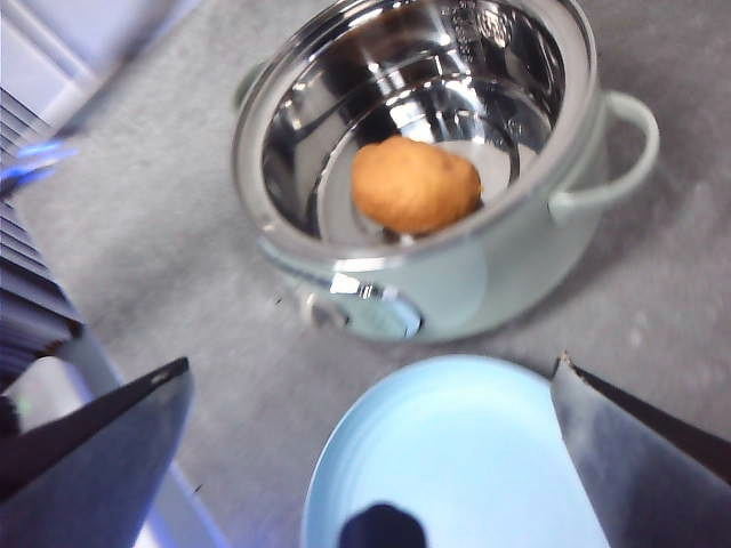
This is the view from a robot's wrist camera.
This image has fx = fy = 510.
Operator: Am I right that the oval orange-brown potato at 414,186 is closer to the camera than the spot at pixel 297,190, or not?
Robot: yes
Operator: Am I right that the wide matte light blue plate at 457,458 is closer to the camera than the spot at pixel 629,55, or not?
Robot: yes
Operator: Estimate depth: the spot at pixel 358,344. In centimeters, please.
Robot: 41.1 cm
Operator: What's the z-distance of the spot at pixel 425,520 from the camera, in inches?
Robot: 13.1 in
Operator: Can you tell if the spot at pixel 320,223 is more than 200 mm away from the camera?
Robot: yes
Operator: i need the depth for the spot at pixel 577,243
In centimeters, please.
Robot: 32.4 cm
